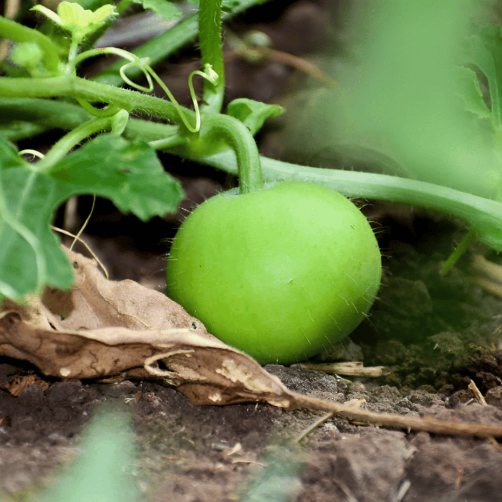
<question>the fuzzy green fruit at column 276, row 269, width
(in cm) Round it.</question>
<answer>7cm</answer>
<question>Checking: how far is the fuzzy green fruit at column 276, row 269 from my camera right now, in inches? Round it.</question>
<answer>10in</answer>
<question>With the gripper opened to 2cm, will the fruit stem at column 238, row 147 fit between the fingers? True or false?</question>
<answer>true</answer>
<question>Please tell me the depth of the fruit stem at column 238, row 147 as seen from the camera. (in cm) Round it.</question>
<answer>29cm</answer>
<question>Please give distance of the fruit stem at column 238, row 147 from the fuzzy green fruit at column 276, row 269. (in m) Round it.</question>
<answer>0.05m</answer>
